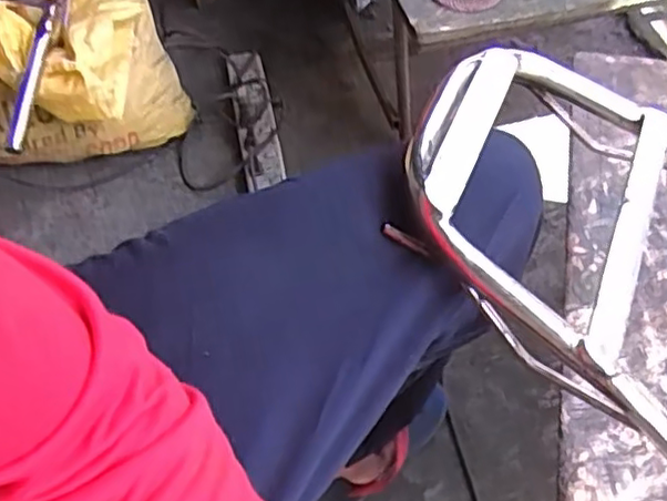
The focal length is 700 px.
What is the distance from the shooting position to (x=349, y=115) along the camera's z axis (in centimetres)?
128.3

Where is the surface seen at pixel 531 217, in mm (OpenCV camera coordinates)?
(141, -23, 483)

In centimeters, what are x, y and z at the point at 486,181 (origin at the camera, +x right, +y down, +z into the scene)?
(10.2, -4.6, 45.0)

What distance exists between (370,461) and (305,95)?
0.728m

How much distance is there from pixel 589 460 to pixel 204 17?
1.291 meters

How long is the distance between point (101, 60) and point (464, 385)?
2.246 feet

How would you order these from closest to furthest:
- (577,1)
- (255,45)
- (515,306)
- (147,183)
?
(515,306) < (577,1) < (147,183) < (255,45)

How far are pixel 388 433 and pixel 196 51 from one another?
0.975m

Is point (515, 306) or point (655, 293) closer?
point (515, 306)

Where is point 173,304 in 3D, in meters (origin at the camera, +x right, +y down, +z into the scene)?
(-0.094, 0.032, 0.436)

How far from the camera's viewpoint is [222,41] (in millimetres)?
1533

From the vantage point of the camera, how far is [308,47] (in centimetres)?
144.8

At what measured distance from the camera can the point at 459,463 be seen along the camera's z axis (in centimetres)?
93.0

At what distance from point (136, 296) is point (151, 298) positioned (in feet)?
0.033

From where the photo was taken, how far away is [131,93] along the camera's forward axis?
3.739 feet

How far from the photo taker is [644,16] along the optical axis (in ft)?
4.562

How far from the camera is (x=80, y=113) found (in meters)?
1.026

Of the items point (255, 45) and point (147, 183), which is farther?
point (255, 45)

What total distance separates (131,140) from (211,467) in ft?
3.004

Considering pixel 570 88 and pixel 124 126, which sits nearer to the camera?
pixel 570 88

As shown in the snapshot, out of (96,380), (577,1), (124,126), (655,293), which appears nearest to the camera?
(96,380)

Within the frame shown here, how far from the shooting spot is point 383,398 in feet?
1.443

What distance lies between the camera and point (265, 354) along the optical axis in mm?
419
